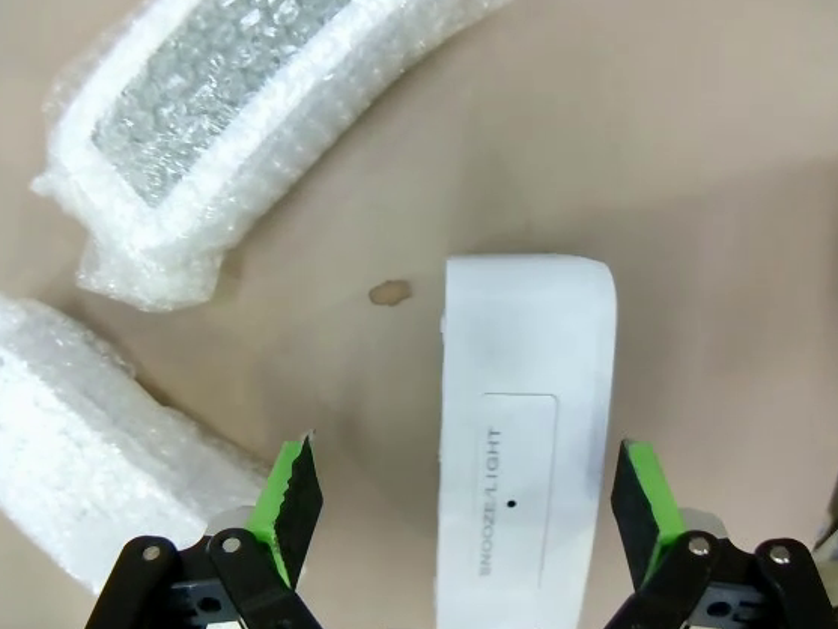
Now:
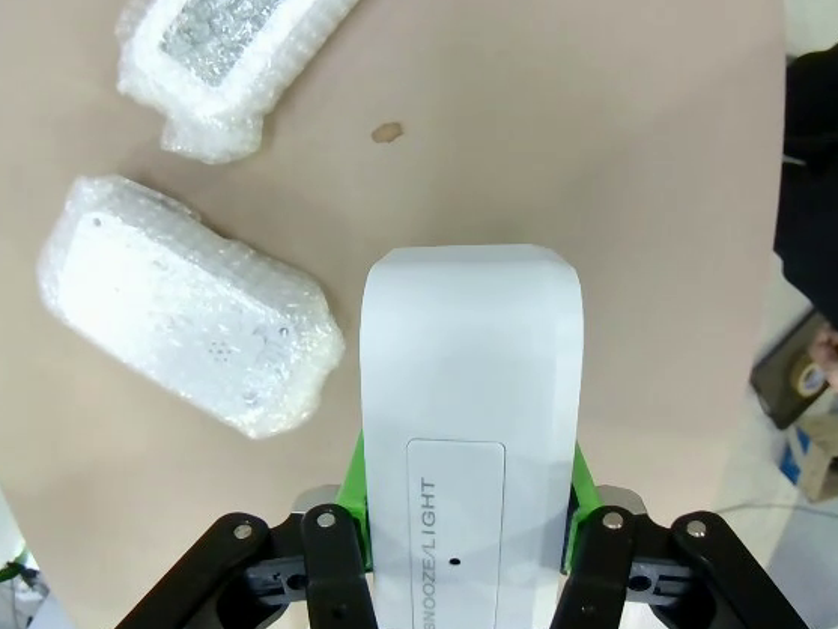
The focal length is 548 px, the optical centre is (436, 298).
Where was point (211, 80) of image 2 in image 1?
[147, 198]
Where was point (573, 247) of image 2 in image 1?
hidden
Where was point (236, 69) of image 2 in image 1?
[182, 187]
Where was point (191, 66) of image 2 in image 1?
[125, 173]
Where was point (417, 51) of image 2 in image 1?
[442, 186]
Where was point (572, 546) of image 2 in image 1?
on the gripper
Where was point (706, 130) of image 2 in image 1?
[797, 310]
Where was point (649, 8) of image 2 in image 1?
[744, 149]
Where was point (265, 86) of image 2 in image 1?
[221, 216]
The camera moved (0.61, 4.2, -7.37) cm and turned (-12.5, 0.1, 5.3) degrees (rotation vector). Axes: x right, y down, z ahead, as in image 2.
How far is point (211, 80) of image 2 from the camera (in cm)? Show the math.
In image 1: (147, 198)
Lens distortion: too large to triangulate
Depth by eye ≈ 21.8 cm
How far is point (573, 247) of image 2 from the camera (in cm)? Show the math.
In image 1: hidden, so can't triangulate
Depth by eye ≈ 30.2 cm
